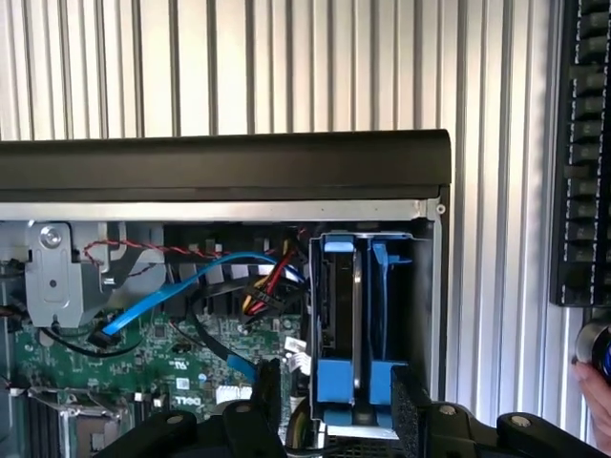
What's the as-the-crow-flies distance from point [331, 141] to point [354, 308]? Answer in centimeters. Just the number. -> 9.8
how far away is the disk at [355, 315] from the camera in this shot
Answer in centimeters. Just the number. -> 22.5
Estimate the camera's range to point [496, 177]. Answer in centimeters. Just the number. -> 35.8
